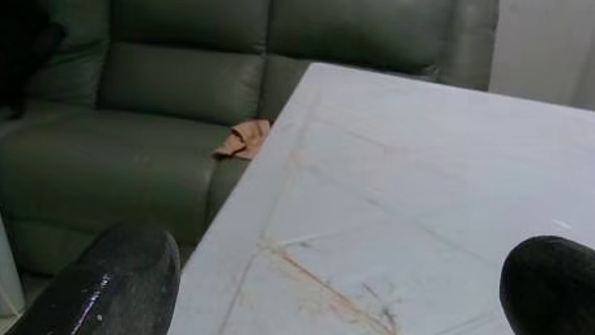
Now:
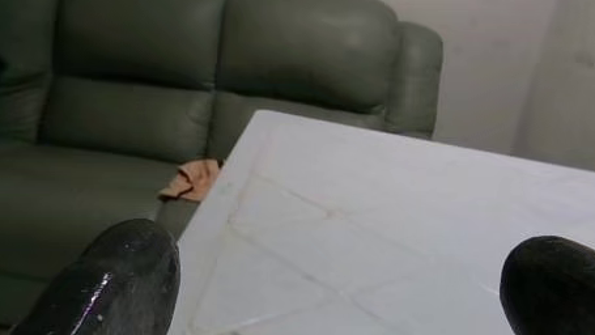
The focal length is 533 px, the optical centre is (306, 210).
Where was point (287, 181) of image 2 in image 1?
[344, 123]
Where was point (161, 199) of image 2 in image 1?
[216, 157]
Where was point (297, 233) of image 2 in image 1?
[357, 166]
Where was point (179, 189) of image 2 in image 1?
[233, 148]
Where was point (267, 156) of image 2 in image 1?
[323, 103]
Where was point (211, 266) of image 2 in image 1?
[277, 190]
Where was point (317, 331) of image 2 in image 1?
[380, 245]
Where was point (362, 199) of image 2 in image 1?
[419, 140]
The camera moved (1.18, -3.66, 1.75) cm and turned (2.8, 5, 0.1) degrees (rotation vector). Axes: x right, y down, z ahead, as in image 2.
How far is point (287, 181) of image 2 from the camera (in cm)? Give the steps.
Same point in image 1: (344, 123)
Lens distortion: small
Without the rotation = (344, 123) rotated by (-2.8, -5, -0.1) degrees = (297, 150)
Parallax in y = 150 − 181 = -31 px
Pixels from centre = 150 − 210 = -60 px
Depth = (focal length × move down − pixels from centre × move ahead) ÷ parallax = (533 × (-3.66) − (-60) × 1.75) ÷ (-31) = (-1950.78 − (-105)) ÷ (-31) = -1845.78 ÷ (-31) = 59.5 cm
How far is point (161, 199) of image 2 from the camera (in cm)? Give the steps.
Same point in image 1: (216, 157)
Lens distortion: small
Without the rotation = (216, 157) rotated by (-2.8, -5, -0.1) degrees = (168, 183)
Parallax in y = 183 − 199 = -16 px
Pixels from centre = 183 − 210 = -27 px
Depth = (focal length × move down − pixels from centre × move ahead) ÷ parallax = (533 × (-3.66) − (-27) × 1.75) ÷ (-16) = (-1950.78 − (-47.25)) ÷ (-16) = -1903.53 ÷ (-16) = 119.0 cm
